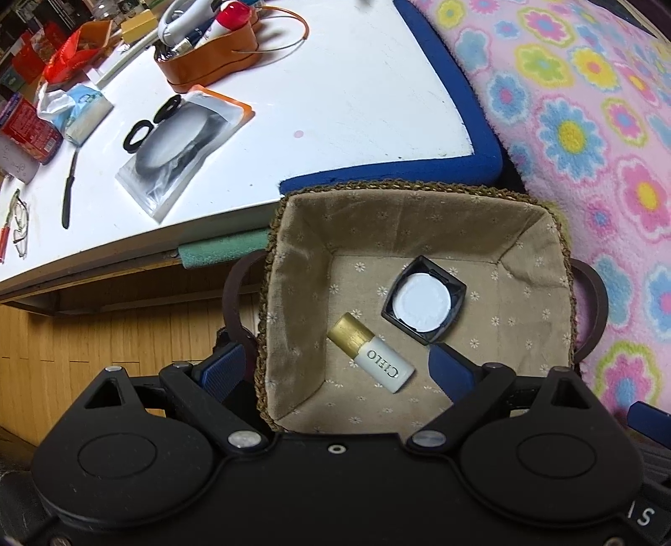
the white table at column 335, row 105 distance from viewpoint (cm)	29.9
the gold cap - width (cm)	3.0
camera depth of the gold cap (cm)	27.2
depth order the black square compact vs the woven basket - farther	black square compact
